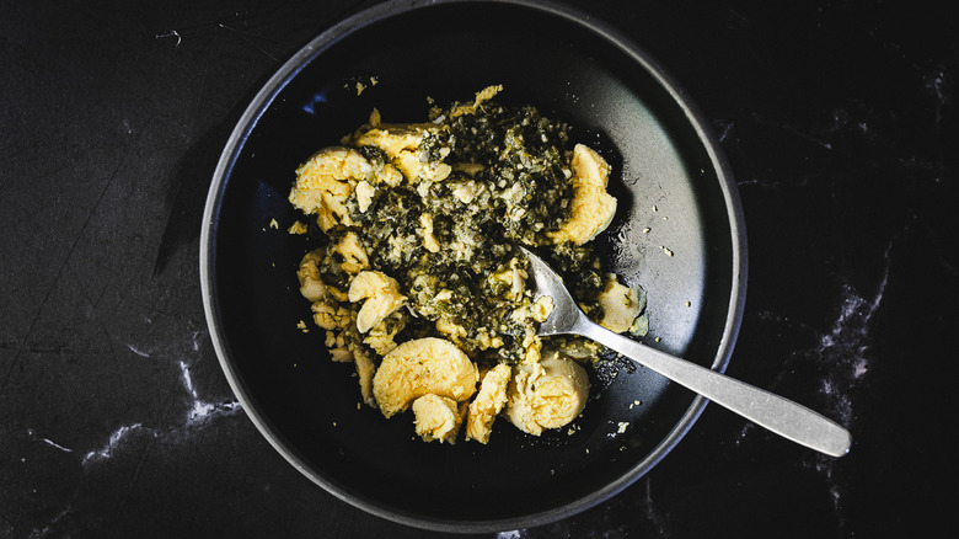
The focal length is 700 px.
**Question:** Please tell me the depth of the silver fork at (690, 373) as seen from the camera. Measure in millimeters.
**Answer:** around 311 millimeters

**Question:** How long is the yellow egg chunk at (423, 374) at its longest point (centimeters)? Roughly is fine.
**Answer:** around 5 centimeters

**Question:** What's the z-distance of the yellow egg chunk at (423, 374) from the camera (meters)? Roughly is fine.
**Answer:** around 0.34 meters

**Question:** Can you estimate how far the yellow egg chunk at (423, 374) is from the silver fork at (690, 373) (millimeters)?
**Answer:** around 124 millimeters

